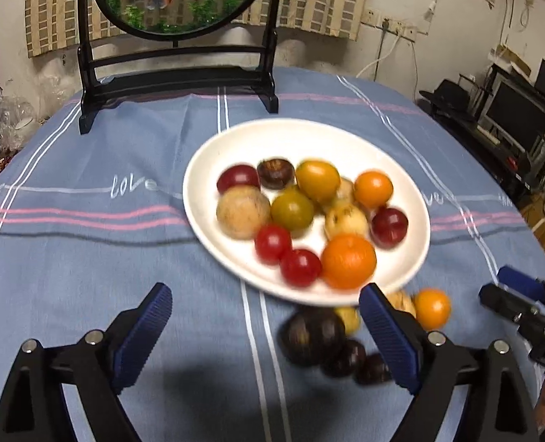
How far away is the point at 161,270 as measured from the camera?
0.199m

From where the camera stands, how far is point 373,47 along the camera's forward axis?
951 millimetres

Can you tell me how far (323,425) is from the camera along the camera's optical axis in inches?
5.25

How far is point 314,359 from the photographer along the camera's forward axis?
14.7cm

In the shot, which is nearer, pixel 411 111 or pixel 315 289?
pixel 315 289

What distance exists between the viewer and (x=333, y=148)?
0.329 m

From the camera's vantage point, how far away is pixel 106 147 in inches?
11.71

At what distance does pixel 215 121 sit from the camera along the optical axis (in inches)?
14.86

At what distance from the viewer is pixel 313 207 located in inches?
8.84

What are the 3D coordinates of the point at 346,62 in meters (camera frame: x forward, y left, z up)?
(1.006, -0.353, 0.735)

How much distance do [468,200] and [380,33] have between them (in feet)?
3.459

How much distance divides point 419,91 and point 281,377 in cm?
143.6

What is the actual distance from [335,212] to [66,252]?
0.255 meters

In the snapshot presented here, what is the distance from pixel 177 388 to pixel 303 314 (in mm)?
101

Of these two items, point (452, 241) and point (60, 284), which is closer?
point (60, 284)

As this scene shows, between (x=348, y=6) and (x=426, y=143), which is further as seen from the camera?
(x=348, y=6)

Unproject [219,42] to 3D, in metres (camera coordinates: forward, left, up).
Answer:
(0.863, 0.213, 0.740)
